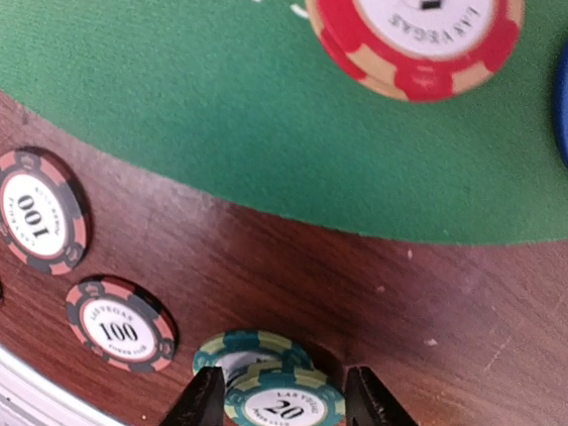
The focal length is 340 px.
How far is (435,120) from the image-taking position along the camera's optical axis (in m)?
0.067

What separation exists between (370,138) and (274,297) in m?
0.048

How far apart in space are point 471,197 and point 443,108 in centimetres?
2.3

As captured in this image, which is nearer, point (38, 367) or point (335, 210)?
point (335, 210)

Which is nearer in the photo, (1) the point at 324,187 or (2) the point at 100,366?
(1) the point at 324,187

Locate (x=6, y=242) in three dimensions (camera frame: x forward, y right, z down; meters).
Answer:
(0.085, -0.090, 0.010)

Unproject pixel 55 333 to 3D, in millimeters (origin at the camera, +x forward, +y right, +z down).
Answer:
(105, -86, 47)

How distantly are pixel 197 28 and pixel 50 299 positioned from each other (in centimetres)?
9.9

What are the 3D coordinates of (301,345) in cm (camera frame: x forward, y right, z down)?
(9.8, 0.5, 4.0)

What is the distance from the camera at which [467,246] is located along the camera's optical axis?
82mm

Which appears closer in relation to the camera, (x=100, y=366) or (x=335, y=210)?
(x=335, y=210)

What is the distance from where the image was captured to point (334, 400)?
0.097m

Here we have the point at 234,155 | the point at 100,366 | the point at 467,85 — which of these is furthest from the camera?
the point at 100,366

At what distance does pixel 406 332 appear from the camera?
95mm

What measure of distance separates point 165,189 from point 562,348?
15.8cm

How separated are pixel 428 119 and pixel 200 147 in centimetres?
5.0

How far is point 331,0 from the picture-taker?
48 millimetres

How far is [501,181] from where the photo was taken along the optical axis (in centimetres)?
7.2

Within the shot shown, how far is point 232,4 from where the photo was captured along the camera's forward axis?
5.9 centimetres

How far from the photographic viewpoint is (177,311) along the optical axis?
0.310 ft

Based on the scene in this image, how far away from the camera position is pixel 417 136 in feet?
0.226

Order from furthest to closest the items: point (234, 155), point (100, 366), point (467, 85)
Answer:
point (100, 366), point (234, 155), point (467, 85)
